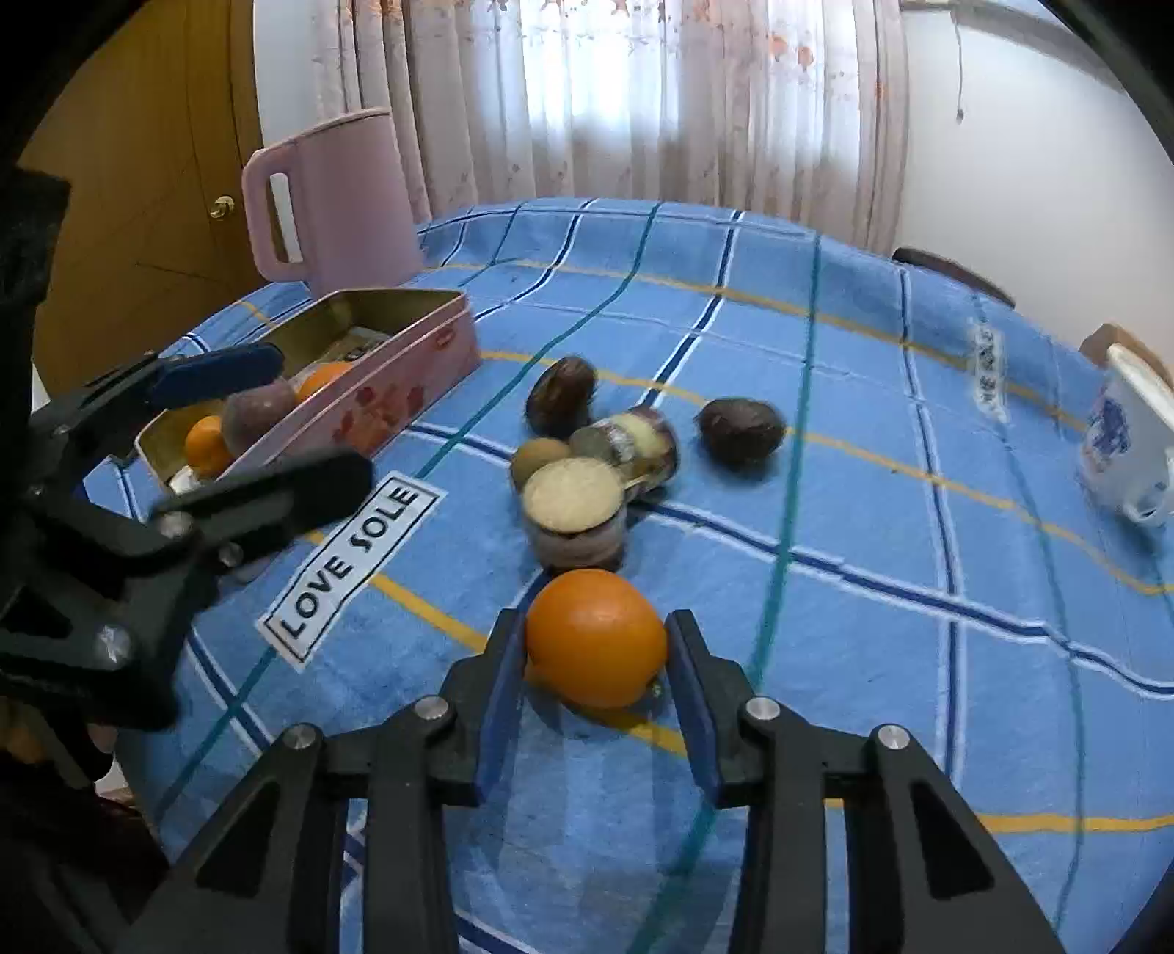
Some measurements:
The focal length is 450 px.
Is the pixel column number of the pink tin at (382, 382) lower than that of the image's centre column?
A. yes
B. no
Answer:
A. yes
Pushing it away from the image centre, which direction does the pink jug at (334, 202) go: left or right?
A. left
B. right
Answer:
A. left
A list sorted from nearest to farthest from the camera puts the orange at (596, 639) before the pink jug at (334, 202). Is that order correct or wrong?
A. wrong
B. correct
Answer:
B. correct
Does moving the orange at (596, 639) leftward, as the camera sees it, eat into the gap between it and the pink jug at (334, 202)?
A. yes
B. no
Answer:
A. yes
